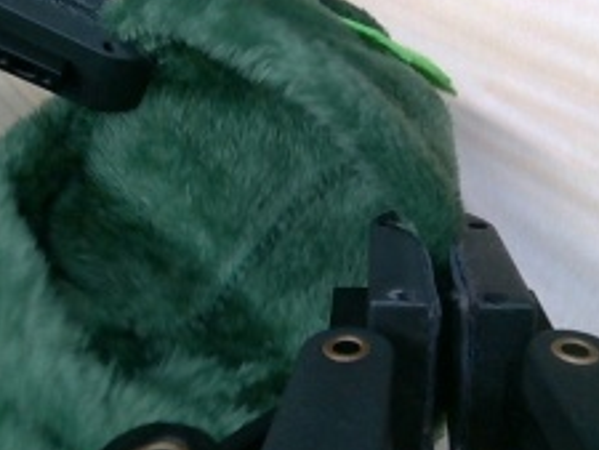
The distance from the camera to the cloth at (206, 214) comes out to 132 millimetres.
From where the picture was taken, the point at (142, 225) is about 141 millimetres away.
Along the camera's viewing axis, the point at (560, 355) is 66 millimetres out.
